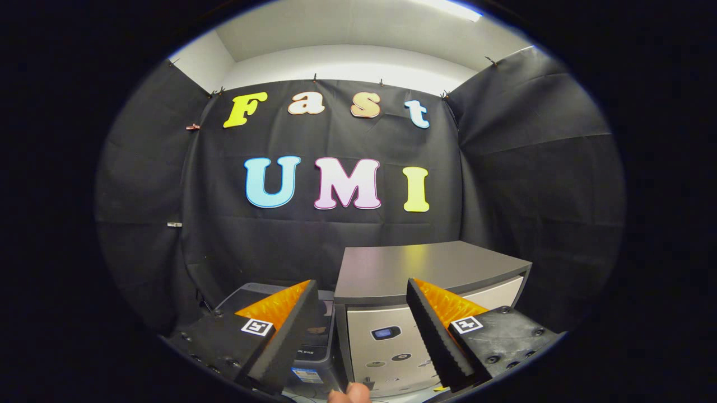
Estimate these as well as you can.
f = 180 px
[INFO] closer to camera (pixel (330, 154) vs pixel (508, 170)): pixel (508, 170)
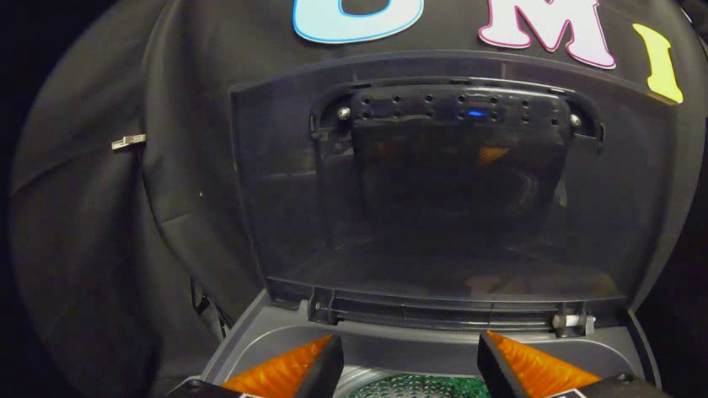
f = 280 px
[INFO] closer to camera (pixel (209, 104) vs pixel (270, 395)): pixel (270, 395)
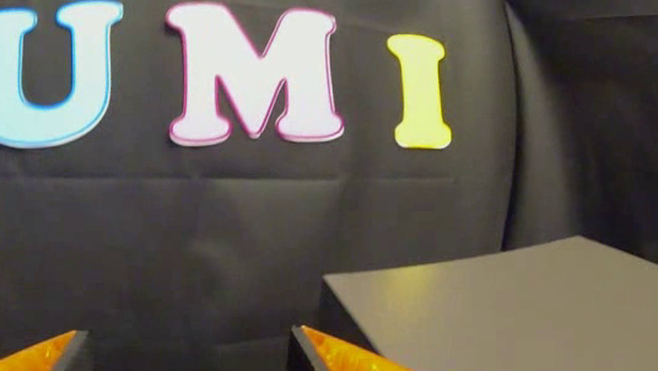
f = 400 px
[INFO] closer to camera (pixel (253, 283) vs pixel (474, 360)): pixel (474, 360)
